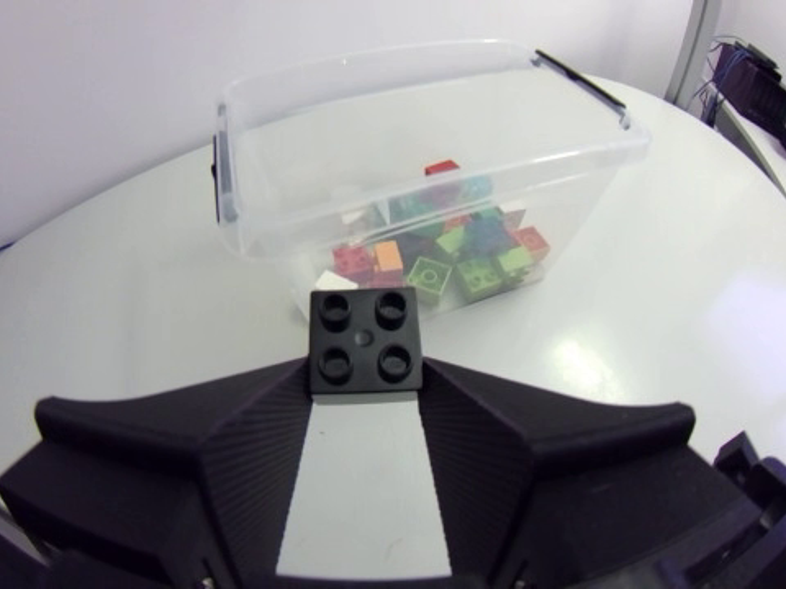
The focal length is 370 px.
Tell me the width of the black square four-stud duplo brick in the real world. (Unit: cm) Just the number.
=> 3.1
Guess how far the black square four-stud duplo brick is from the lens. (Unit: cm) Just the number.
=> 9.9
